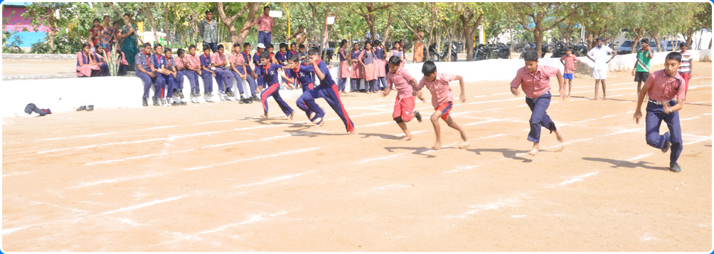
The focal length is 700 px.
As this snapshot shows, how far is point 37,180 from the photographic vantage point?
7.83m

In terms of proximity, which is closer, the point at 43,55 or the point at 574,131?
the point at 574,131

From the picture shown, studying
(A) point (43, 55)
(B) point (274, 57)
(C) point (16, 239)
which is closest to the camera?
(C) point (16, 239)

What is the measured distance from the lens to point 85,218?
6168mm

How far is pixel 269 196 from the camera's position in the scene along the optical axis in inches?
277

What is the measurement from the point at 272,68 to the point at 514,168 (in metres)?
5.92

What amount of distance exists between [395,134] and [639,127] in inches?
171

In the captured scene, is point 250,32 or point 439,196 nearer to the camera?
point 439,196

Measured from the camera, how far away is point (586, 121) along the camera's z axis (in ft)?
43.3

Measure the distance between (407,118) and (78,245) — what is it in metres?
6.09

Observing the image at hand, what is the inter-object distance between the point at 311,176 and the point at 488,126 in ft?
17.4

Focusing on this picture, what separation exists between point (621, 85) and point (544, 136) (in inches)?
527

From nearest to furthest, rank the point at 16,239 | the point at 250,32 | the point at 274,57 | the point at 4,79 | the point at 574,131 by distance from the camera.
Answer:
the point at 16,239 < the point at 574,131 < the point at 4,79 < the point at 274,57 < the point at 250,32

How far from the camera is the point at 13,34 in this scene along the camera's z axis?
36.4 metres

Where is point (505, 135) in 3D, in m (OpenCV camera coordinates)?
(2.40, 0.14, 11.38)

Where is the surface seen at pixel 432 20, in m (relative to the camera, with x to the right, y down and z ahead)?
(2.77, -3.90, 25.62)

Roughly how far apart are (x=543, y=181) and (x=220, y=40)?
34.3 m

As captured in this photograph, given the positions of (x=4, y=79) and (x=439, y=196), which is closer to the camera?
(x=439, y=196)

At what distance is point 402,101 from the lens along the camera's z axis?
10.7 metres

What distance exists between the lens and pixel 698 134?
37.4 feet

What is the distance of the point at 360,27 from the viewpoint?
4503cm

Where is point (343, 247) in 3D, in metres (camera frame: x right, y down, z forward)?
(-0.10, 0.92, 5.31)

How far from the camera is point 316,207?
656 centimetres
